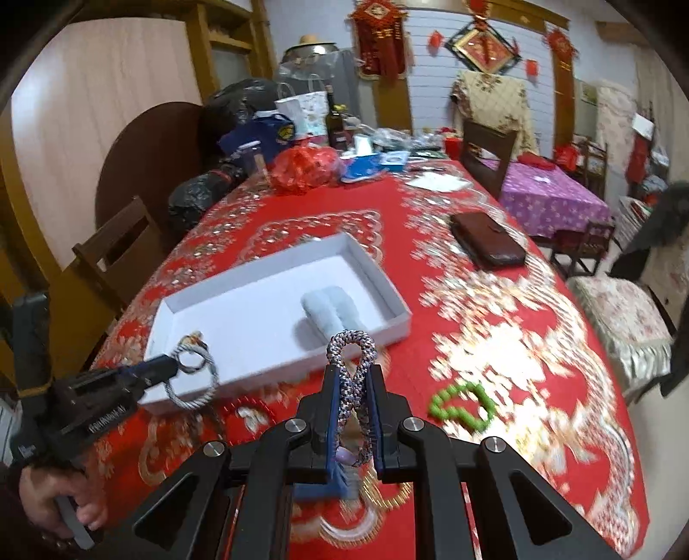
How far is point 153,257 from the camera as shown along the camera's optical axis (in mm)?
847

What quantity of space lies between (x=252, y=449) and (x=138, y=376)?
16.6cm

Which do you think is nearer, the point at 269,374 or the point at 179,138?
the point at 269,374

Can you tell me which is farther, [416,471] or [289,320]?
[289,320]

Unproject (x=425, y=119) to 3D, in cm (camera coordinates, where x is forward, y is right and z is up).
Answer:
(217.1, 81.7, 194.1)

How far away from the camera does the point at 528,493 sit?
4.2cm

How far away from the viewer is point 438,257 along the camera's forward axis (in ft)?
1.29

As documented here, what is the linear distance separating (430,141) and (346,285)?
1.02m

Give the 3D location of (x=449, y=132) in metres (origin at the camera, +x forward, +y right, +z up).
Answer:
(2.173, 1.071, 1.806)

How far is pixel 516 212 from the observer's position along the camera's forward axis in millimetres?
1449

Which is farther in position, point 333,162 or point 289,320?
point 333,162

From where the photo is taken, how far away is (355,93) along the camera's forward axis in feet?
5.08

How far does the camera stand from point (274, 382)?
271 millimetres

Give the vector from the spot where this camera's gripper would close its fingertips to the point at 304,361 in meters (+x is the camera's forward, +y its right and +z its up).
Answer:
(0.131, -0.043, -0.019)

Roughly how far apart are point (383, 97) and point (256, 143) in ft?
7.00

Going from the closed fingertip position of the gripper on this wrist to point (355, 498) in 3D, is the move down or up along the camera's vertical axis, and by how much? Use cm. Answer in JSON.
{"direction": "down", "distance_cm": 12.1}

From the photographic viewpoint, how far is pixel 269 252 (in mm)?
485

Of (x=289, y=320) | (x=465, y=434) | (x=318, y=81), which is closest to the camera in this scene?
(x=465, y=434)

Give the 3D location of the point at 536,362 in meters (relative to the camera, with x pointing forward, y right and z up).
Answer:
(0.234, 0.210, -0.063)

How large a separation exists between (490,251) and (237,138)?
915mm

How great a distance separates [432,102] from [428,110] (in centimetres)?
9.8

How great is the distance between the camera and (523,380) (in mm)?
224

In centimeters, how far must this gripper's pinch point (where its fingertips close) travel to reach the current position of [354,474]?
12.4

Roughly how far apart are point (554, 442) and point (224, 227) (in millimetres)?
782

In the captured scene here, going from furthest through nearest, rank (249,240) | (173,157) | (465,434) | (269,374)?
(173,157)
(249,240)
(269,374)
(465,434)

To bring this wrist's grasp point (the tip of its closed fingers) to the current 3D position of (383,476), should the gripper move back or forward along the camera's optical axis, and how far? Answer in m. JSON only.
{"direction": "back", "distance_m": 0.068}

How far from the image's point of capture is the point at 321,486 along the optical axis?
0.551 feet
